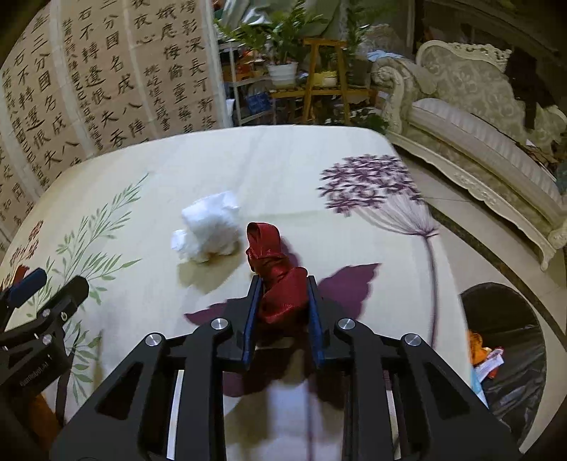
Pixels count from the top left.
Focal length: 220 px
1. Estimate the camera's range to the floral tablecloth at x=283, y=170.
22.5 centimeters.
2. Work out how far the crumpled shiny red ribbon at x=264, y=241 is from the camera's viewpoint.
12.5 centimeters.
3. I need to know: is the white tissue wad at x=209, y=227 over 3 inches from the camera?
Yes.
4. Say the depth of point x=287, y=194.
19.9 centimeters.
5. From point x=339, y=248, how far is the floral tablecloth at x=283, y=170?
11.0 centimeters.
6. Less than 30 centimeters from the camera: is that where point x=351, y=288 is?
Yes.
